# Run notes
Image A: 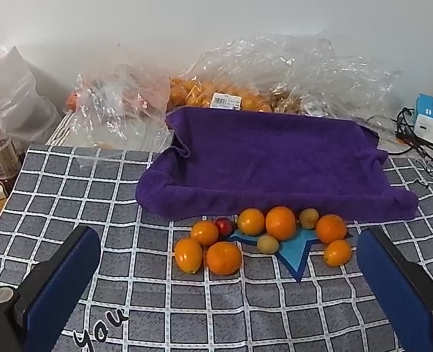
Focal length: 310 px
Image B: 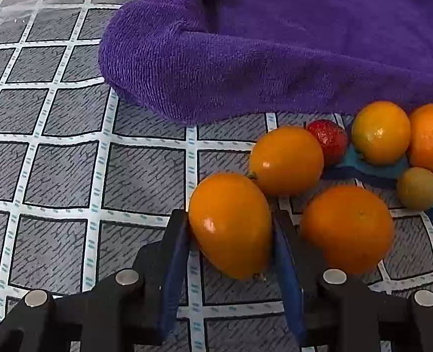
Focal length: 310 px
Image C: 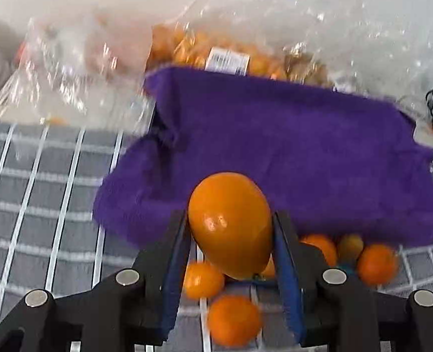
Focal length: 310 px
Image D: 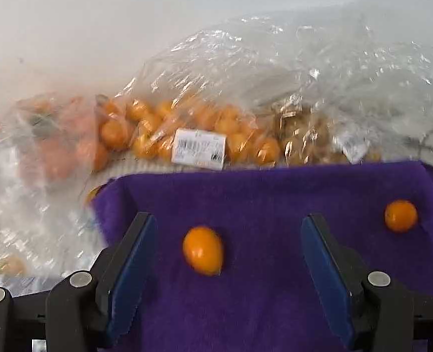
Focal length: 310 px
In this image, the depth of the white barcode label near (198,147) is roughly 0.325 m.
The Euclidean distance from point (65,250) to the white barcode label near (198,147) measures 0.172 m.
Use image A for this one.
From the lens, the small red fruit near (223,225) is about 0.374 m away.
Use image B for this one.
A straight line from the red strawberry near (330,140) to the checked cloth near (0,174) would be 0.164 m long.
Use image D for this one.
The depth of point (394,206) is 0.271 m.
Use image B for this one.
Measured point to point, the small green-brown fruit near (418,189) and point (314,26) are 0.144 m apart.
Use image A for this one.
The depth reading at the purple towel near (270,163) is 0.481 m.
